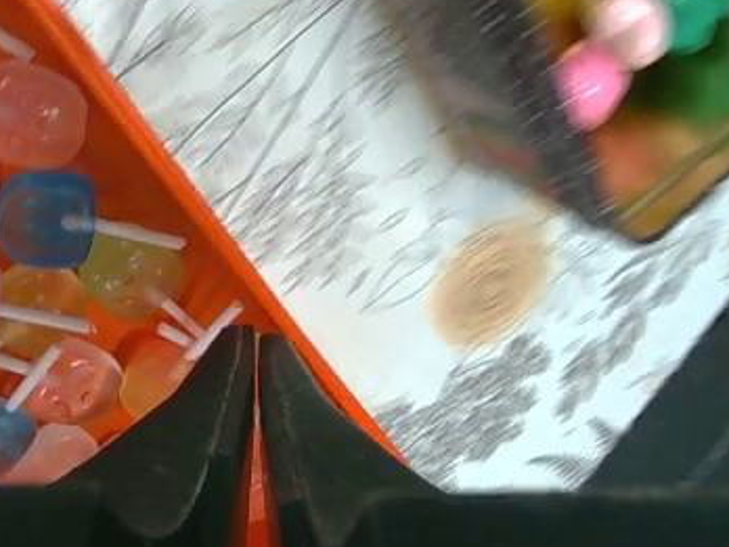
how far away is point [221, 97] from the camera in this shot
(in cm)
18.3
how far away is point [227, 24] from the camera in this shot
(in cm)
17.7
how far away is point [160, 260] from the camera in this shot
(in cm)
18.8
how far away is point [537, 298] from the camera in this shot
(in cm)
27.0
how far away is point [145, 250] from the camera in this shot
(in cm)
18.5
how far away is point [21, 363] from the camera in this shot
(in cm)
18.1
